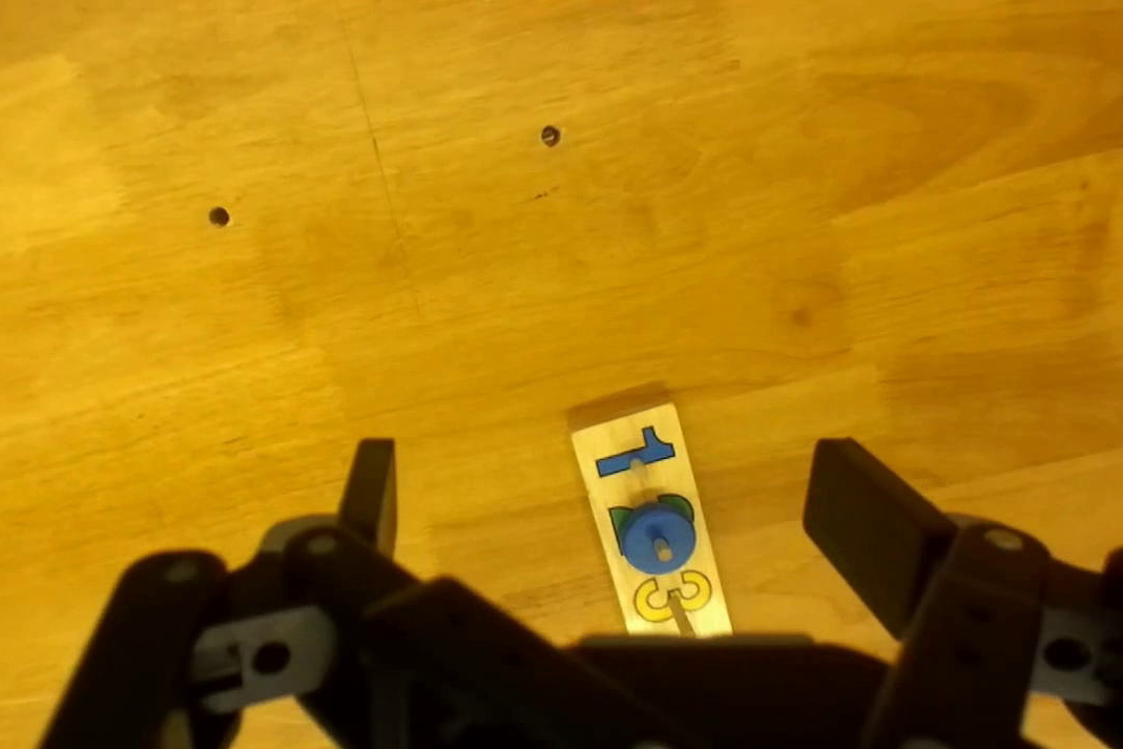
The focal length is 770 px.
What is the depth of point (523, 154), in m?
0.36
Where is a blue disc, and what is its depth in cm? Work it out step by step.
Pixel: (657, 528)
Edges: (625, 524), (689, 556)
Apparent size = √((689 - 625)² + (556 - 524)²) = 72 px
Physical size ≈ 3.8 cm
Depth = focal length · physical size / apparent size = 770 · 3.8 / 72 = 40.6 cm
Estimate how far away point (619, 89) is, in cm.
35.0
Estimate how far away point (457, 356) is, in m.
0.38
